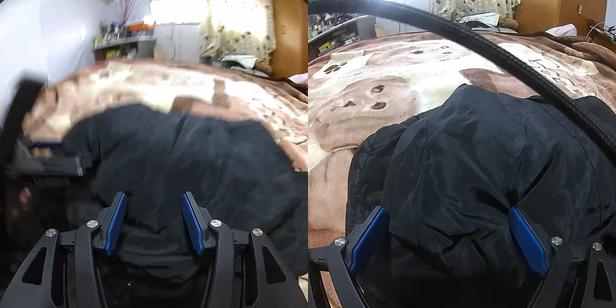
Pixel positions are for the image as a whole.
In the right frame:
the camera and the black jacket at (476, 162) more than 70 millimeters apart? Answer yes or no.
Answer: yes
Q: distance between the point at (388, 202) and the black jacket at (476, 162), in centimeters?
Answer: about 6.8 centimeters
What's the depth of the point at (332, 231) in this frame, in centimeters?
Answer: about 13.2 centimeters
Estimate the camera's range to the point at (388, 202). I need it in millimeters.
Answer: about 103 millimeters
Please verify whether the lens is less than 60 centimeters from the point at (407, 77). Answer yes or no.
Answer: yes
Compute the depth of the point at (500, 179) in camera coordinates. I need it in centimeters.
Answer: about 10.8 centimeters
